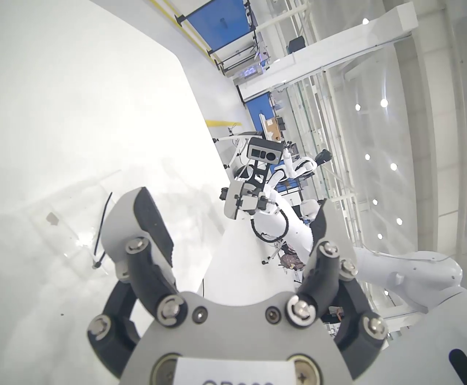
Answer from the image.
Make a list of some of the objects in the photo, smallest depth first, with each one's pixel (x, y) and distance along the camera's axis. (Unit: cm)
clear plastic bag: [68, 220]; 18.4 cm
cardboard box: [272, 128]; 259.1 cm
blue partition panel: [220, 23]; 308.8 cm
blue partition panel: [261, 104]; 561.5 cm

